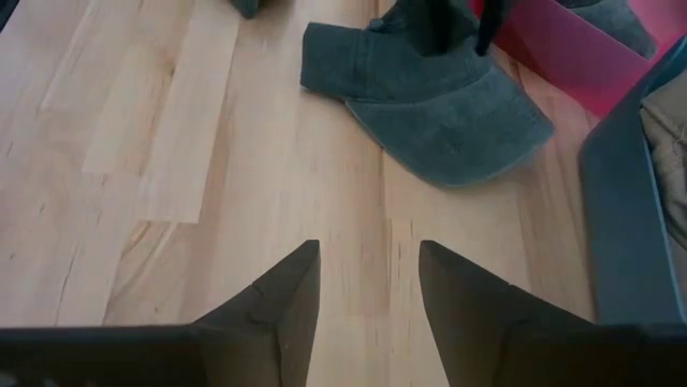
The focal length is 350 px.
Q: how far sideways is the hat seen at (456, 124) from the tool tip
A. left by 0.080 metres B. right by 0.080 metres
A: B.
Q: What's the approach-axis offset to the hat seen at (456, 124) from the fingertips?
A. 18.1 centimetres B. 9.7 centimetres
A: A.
